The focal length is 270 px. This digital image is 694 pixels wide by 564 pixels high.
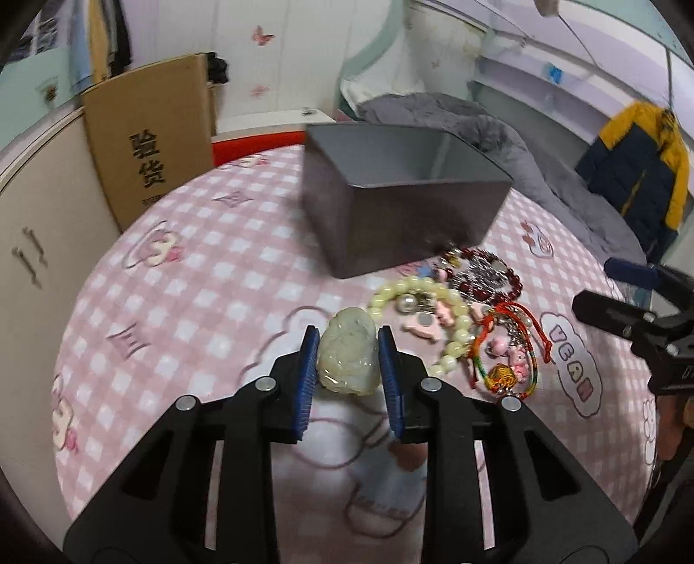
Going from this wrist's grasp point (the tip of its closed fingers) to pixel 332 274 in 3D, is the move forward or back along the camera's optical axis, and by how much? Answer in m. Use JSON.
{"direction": "forward", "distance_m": 0.042}

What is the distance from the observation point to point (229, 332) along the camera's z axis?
134mm

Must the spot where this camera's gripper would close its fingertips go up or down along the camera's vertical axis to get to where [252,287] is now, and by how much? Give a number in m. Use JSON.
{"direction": "up", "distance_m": 0.023}

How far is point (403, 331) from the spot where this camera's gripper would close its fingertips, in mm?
38

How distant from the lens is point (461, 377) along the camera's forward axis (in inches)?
5.27

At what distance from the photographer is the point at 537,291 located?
189 millimetres

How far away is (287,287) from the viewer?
16.0 centimetres

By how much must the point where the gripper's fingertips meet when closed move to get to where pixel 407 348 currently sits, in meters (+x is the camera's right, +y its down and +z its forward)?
(0.033, 0.010, 0.013)

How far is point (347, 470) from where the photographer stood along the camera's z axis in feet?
0.312

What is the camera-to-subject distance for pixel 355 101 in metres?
1.317

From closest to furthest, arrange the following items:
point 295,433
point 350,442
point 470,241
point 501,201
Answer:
point 295,433, point 350,442, point 501,201, point 470,241

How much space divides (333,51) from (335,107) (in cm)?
39.5

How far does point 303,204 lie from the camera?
20.7cm

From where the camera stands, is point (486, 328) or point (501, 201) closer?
point (486, 328)

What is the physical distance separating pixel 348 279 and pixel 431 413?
0.370 ft

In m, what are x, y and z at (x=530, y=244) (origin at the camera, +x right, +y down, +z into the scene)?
(0.189, -0.025, 0.234)

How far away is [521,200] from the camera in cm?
30.3

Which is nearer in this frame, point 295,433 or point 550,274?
point 295,433

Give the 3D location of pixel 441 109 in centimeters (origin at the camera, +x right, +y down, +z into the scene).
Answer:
(51.9, -89.2, 125.7)

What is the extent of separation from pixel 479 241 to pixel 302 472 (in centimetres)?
21.1

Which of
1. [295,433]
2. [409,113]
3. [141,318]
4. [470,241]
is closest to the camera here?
[295,433]

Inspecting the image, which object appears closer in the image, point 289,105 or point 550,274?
point 550,274

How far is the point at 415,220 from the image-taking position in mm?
155

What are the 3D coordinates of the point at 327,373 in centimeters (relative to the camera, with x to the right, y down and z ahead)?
(-0.9, 4.5, 10.8)

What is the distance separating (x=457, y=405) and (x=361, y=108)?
4.972 ft

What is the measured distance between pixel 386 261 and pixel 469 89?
233.4cm
